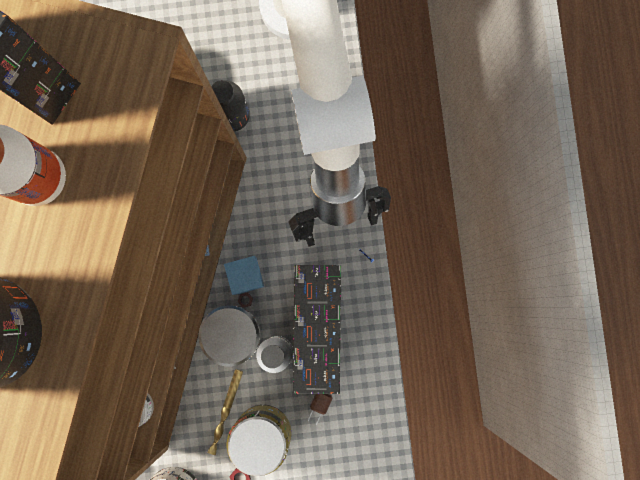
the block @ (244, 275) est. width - 0.05 meters
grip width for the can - 0.08 meters
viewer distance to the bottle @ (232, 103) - 1.34 meters
